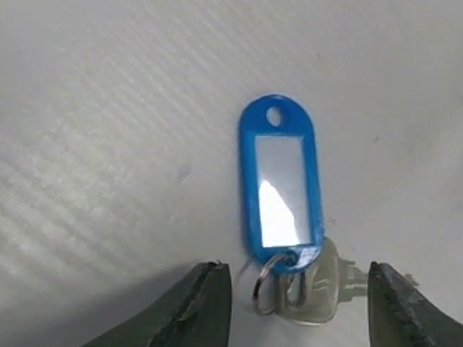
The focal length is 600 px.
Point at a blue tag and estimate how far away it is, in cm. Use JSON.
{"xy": [279, 158], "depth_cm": 16.5}
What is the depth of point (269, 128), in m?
0.164
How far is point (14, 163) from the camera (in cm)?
12.9
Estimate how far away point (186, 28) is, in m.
0.156
